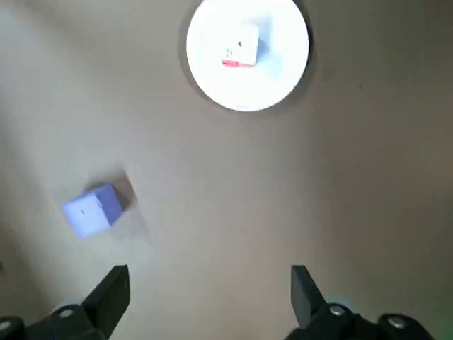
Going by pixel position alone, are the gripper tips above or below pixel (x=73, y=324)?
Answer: above
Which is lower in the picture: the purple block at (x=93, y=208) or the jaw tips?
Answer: the jaw tips
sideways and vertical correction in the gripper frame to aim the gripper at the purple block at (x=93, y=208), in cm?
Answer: left: 20.1; down: 3.4
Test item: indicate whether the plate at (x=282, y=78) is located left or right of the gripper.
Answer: right
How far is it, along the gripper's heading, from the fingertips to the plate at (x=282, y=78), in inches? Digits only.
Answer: 11.5
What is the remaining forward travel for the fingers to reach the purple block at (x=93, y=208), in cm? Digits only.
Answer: 26.4
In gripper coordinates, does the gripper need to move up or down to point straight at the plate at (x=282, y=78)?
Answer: up
